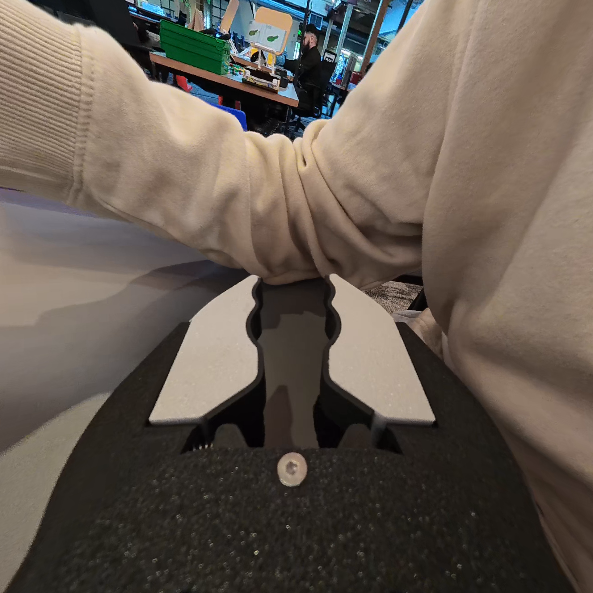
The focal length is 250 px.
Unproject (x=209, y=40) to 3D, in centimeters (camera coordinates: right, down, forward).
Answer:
(-41.2, -121.1, 117.8)

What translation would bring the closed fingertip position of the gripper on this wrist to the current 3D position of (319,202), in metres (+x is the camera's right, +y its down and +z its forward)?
(0.020, -0.066, 0.058)

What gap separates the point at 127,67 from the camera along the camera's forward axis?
122mm

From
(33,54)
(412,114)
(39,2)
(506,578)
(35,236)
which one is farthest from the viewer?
(39,2)

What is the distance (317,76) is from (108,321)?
14.405ft

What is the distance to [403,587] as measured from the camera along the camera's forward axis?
0.119 ft

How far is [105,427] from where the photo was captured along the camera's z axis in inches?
2.35

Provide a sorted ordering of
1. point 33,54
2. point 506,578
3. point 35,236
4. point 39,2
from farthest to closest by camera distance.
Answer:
point 39,2 > point 35,236 > point 33,54 > point 506,578

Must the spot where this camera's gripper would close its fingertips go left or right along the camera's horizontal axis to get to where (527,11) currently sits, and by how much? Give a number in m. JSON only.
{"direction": "right", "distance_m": 0.107}

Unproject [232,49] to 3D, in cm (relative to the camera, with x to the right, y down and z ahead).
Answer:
(-53.6, -207.7, 209.3)

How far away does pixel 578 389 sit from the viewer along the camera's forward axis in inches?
5.15

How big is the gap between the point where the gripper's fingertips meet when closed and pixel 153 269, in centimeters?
17.6

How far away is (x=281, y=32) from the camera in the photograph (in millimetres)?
1832

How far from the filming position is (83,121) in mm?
123

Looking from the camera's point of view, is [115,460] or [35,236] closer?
[115,460]

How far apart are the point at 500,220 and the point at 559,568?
161 millimetres

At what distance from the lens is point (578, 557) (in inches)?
6.11

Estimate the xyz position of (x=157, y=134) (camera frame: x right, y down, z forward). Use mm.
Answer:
(-75, -88, 134)

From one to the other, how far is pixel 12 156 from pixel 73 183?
0.023 m

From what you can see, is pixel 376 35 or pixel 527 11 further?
pixel 376 35

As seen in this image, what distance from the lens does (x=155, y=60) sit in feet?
3.950

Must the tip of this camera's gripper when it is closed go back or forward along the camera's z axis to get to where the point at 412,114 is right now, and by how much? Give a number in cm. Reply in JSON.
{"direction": "forward", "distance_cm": 2.3}

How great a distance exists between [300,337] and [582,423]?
18.2 cm

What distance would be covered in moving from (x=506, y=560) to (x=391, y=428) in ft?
0.084

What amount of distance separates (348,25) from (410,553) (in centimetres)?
735.0

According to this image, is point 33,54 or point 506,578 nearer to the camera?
point 506,578

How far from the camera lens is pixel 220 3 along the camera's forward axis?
443.5cm
